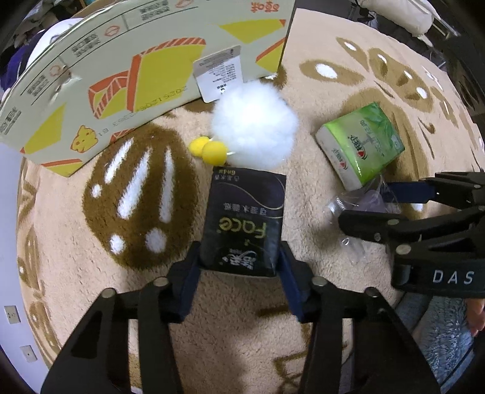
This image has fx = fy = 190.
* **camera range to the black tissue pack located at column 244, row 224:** 9.9 cm
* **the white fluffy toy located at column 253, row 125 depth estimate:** 9.9 cm
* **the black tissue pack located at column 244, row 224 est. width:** 4.2 cm
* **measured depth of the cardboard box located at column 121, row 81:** 8.5 cm
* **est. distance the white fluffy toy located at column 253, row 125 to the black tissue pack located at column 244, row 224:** 5.4 cm
